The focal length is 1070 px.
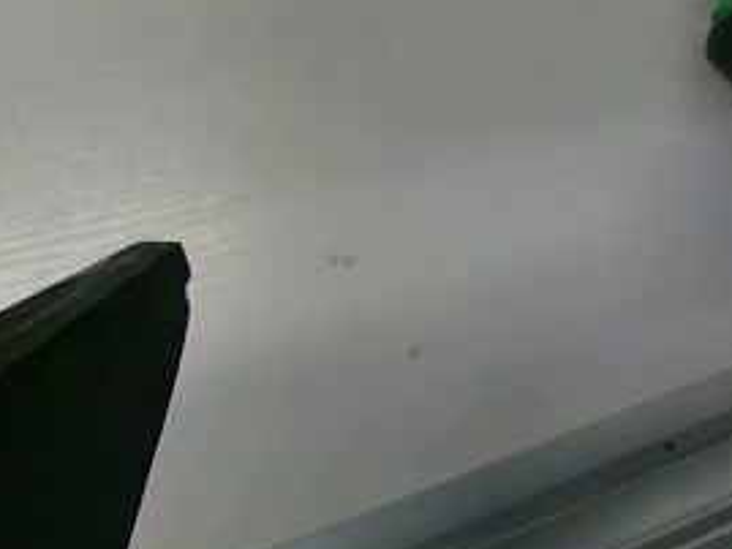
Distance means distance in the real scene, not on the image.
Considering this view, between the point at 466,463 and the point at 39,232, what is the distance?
161mm

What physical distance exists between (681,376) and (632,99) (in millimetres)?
104

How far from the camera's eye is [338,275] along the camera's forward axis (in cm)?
37.3

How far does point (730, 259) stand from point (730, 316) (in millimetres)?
21

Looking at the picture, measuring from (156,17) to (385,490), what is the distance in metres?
0.178

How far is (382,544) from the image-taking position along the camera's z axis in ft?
1.230

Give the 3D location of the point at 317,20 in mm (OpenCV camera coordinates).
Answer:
(-17, -90, 375)

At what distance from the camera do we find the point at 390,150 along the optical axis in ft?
1.234

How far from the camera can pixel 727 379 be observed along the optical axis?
391 mm

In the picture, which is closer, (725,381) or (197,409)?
(197,409)

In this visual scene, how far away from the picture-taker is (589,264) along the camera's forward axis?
1.259 ft

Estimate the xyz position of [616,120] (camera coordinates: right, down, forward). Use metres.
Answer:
(0.093, -0.057, 0.387)

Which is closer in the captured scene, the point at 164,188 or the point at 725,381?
the point at 164,188

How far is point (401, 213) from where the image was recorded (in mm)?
376

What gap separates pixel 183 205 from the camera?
36.7cm

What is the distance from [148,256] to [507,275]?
0.811 ft

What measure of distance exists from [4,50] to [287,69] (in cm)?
9.1

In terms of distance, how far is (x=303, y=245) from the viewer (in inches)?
14.62

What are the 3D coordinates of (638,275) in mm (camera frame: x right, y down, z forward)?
(100, 1, 386)

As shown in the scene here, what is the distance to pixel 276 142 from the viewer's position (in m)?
0.371
